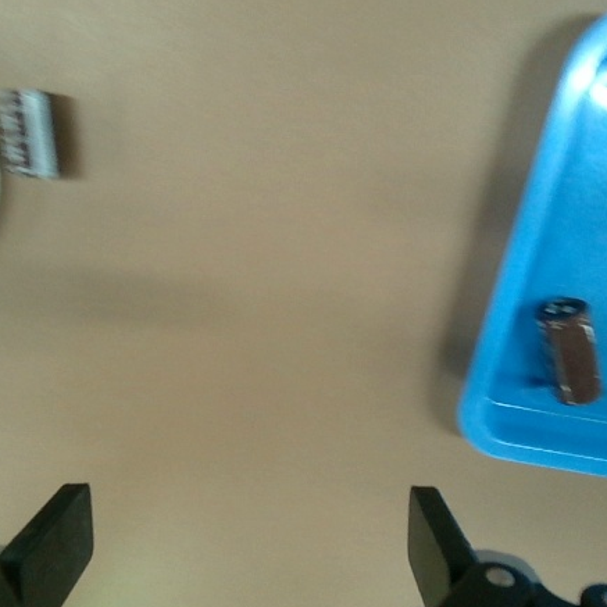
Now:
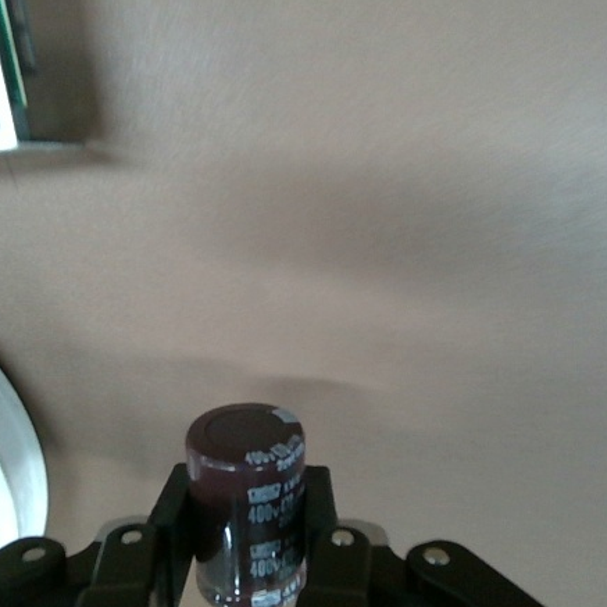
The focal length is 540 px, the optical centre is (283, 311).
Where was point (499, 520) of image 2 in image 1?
[253, 142]
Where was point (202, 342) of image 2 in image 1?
[57, 35]
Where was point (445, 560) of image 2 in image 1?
on the gripper
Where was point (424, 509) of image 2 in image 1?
[206, 138]
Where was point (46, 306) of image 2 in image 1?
out of view
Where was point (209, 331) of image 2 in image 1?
[59, 27]
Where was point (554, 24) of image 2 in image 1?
out of view
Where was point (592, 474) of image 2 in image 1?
[302, 102]
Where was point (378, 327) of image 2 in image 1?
[153, 12]
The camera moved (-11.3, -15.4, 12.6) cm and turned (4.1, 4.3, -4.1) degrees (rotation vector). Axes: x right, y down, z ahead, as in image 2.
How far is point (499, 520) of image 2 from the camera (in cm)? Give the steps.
In image 1: (253, 142)
Lens distortion: small
Without the rotation = (253, 142) rotated by (-4.1, -4.3, 4.1) degrees = (224, 180)
Parallax in y = 180 - 520 = -340 px
Pixels from centre = 180 - 311 = -131 px
Depth = (focal length * move down - pixels from centre * move ahead) / parallax = (540 * (-15.4) - (-131) * 12.6) / (-340) = (-8316 - (-1650.6)) / (-340) = -6665.4 / (-340) = 19.6 cm
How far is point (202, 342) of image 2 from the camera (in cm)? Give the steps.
In image 1: (57, 35)
Lens distortion: small
Without the rotation = (57, 35) rotated by (-4.1, -4.3, 4.1) degrees = (36, 57)
Parallax in y = 57 - 342 = -285 px
Pixels from centre = 57 - 311 = -254 px
Depth = (focal length * move down - pixels from centre * move ahead) / parallax = (540 * (-15.4) - (-254) * 12.6) / (-285) = (-8316 - (-3200.4)) / (-285) = -5115.6 / (-285) = 17.9 cm
